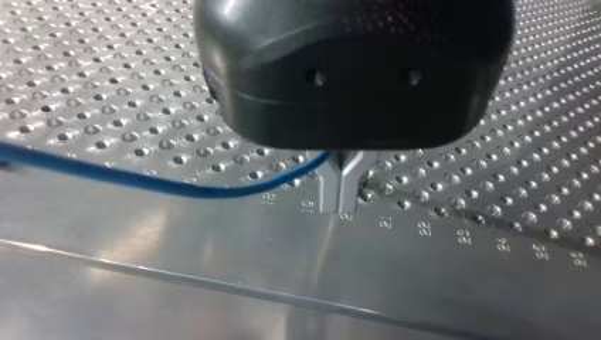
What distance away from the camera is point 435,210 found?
229 millimetres

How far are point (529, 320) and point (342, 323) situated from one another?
0.273 ft

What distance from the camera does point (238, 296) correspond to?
0.171 metres

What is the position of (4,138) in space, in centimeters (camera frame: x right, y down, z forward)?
(-15.0, -2.3, 21.6)

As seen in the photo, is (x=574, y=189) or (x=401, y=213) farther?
(x=574, y=189)

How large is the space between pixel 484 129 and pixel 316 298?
188 millimetres

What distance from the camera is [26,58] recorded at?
0.270 m

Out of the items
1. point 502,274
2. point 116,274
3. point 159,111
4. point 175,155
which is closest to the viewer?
point 116,274

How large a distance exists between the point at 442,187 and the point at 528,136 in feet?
0.331

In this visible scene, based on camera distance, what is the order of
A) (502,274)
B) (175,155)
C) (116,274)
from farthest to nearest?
1. (175,155)
2. (502,274)
3. (116,274)

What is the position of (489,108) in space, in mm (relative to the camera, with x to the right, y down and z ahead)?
(136, -55, 319)

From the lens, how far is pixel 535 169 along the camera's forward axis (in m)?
0.271

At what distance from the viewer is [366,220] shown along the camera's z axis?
21.5 cm

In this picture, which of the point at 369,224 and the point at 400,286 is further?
the point at 369,224

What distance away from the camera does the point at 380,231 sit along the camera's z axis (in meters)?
0.211

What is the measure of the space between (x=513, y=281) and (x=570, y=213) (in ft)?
0.251

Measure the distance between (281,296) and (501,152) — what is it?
18.5 cm

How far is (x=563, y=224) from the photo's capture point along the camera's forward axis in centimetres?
24.0

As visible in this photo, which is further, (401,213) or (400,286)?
(401,213)

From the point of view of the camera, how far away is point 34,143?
0.709ft

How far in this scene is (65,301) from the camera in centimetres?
15.9

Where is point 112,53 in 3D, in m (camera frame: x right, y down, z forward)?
(-0.130, -0.088, 0.292)

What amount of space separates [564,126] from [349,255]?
0.731ft
